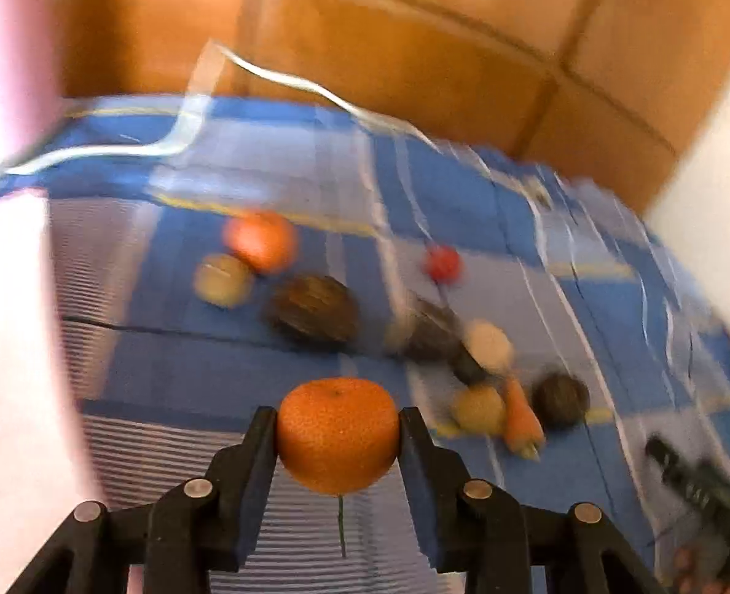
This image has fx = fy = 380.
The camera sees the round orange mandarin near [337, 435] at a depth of 0.10 m.
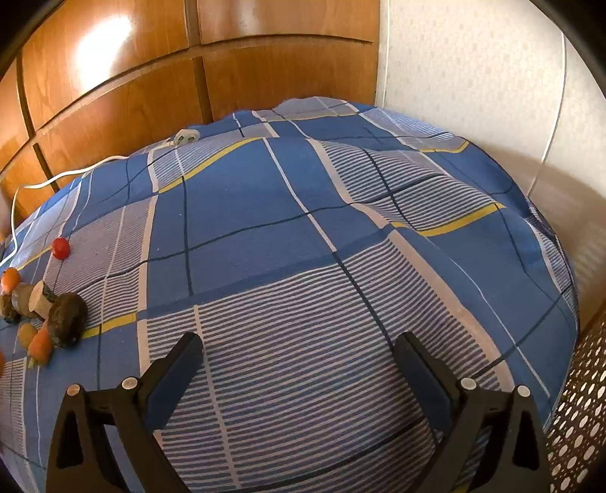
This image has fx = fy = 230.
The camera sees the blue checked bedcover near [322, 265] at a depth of 0.15 m.
